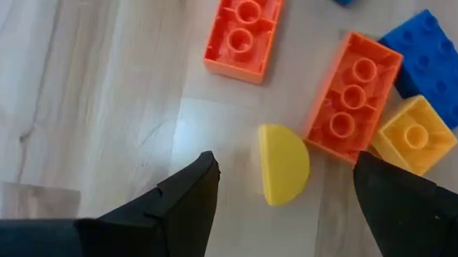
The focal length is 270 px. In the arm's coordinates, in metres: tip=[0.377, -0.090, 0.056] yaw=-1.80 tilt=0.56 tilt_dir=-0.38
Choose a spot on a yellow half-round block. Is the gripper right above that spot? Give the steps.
Yellow half-round block: at (282, 164)
Going straight down, the gripper lands at: (279, 167)
Gap right in the picture ≈ 0.001 m
Gap up in the picture ≈ 0.001 m
Picture right, in the arm's axes = (cos(yaw), sin(yaw)) = (cos(-1.80), sin(-1.80)) = (-0.227, -0.974)
Picture up, in the arm's axes = (-sin(yaw), cos(yaw)) = (0.974, -0.227)
Move = gap right * picture right + gap up * picture up = 0.001 * (-0.227, -0.974) + 0.001 * (0.974, -0.227) = (0.001, -0.001) m
Goal = tip + move = (0.377, -0.090) + (0.001, -0.001) = (0.378, -0.091) m
Distance to move = sqrt(0.001^2 + (-0.001)^2) = 0.001 m
Lined up (within 0.02 m)? 0.001 < 0.02, so yes
